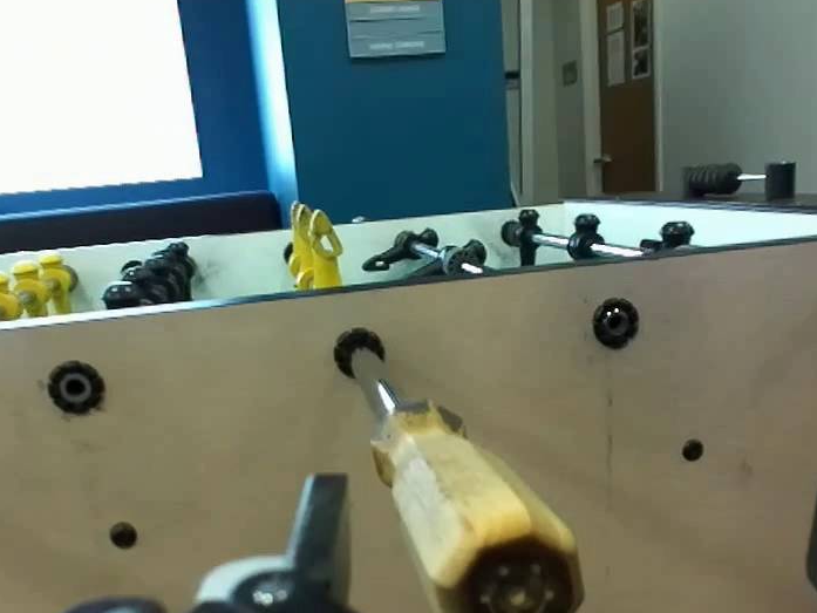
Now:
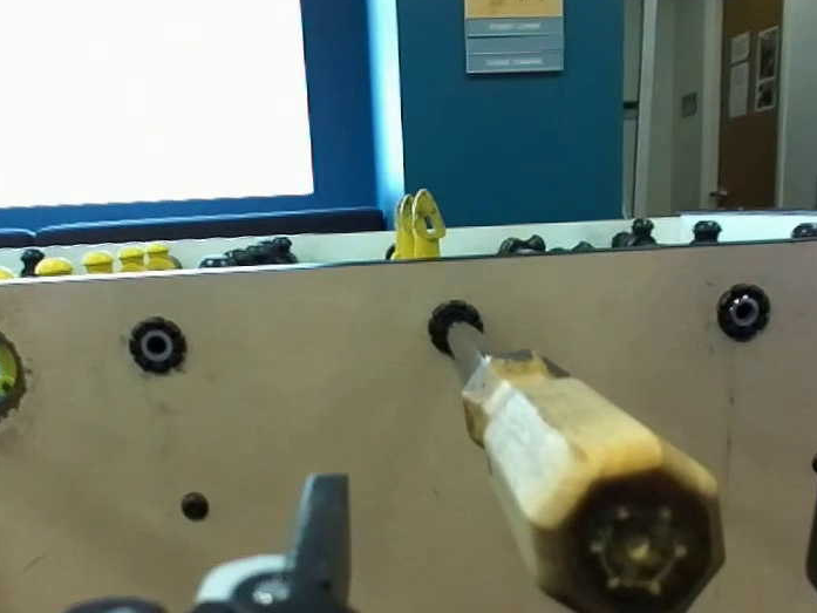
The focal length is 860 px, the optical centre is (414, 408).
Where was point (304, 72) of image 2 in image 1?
[184, 54]
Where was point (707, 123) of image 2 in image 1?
[588, 91]
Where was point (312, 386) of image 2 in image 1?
[228, 415]
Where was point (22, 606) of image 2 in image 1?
out of view
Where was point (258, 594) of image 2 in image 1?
on the gripper
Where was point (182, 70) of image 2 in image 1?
[55, 55]
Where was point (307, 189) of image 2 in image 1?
[195, 173]
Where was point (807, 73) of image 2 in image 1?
[677, 41]
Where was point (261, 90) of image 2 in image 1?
[141, 74]
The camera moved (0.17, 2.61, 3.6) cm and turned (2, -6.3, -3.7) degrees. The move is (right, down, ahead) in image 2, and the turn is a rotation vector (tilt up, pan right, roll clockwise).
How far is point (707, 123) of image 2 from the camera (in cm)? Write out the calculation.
Match in image 1: (588, 91)
Lens distortion: small
Without the rotation = (588, 91) rotated by (-2, 6.3, 3.7) degrees = (706, 131)
Parallax in y = 131 − 123 = 8 px, too small to triangulate
Depth by eye ≈ 328.9 cm
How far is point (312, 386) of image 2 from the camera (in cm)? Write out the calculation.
Match in image 1: (228, 415)
Lens distortion: small
Without the rotation = (228, 415) rotated by (-2, 6.3, 3.7) degrees = (324, 436)
Parallax in y = 436 − 386 = 50 px
Pixels from centre = 436 − 408 = 28 px
Depth = (focal length × move down − pixels from centre × move ahead) / parallax = (860 × 2.61 − 28 × 3.6) / 50 = (2244.6 − 100.8) / 50 = 2143.8 / 50 = 42.9 cm
